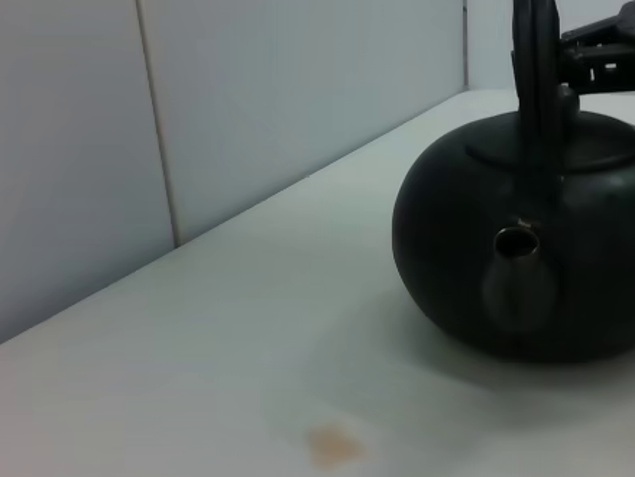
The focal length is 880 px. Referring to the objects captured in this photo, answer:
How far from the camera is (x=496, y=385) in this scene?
0.37 metres

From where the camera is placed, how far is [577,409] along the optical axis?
347 millimetres

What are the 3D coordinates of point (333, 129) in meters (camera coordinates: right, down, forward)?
(0.012, -0.083, 0.667)

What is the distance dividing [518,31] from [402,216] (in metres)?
0.09

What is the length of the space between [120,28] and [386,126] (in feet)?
0.98

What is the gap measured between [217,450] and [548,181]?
16.4 cm

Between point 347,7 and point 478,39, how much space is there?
0.666 ft

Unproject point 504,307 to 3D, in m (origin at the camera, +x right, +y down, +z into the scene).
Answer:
(0.070, 0.026, 0.331)

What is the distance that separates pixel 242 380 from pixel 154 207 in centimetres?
17.1

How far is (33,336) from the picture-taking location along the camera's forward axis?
0.45m

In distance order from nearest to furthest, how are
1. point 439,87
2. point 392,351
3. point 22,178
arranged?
point 392,351, point 22,178, point 439,87

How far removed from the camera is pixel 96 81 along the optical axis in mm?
474

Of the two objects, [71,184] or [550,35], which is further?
[71,184]

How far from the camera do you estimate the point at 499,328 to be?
347mm

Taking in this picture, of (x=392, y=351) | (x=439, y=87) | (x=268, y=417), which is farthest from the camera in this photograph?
(x=439, y=87)

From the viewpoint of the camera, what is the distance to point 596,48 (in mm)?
352

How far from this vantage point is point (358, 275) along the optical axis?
0.48 metres

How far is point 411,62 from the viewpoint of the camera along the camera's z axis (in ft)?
2.44

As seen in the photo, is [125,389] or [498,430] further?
[125,389]

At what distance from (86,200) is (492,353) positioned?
23.9 cm

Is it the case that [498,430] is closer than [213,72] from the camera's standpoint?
Yes

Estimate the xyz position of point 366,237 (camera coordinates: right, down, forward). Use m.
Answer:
(0.029, 0.000, 0.527)

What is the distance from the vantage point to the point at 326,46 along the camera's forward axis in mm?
639
